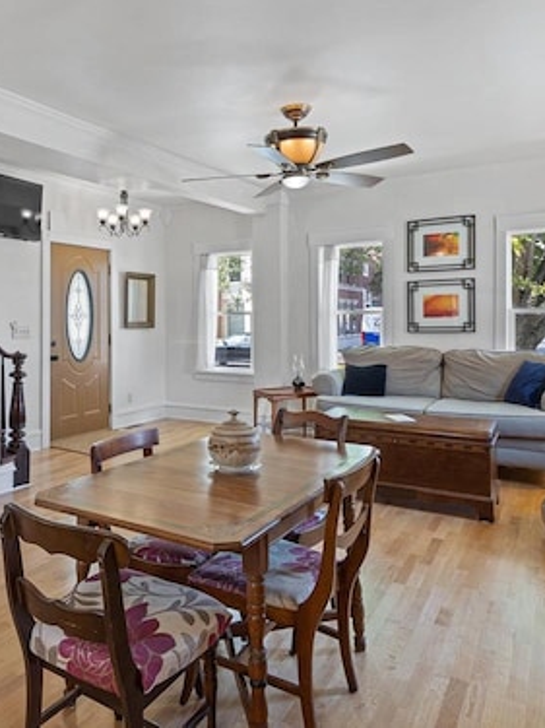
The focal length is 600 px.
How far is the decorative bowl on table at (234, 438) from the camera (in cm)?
222.7
